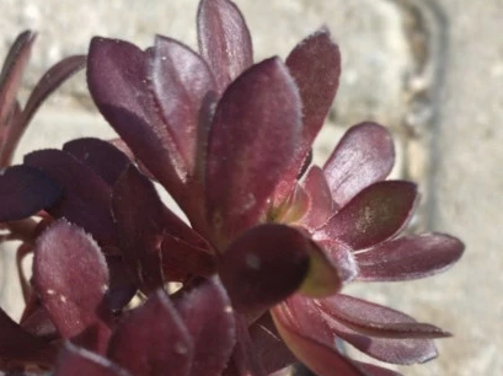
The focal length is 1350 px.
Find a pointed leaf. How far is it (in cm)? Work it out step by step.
Location: (250, 146)
Endpoints: (223, 245), (277, 58)
Span in the image = √((277 - 223)² + (245 - 58)²) = 195 px
Actual span ≈ 4.9 cm
Distance from the camera = focal length · actual span / span in the image = 1350 · 4.9 / 195 = 33.9 cm
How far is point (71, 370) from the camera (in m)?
0.320
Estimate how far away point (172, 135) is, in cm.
35.5
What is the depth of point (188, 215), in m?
0.374
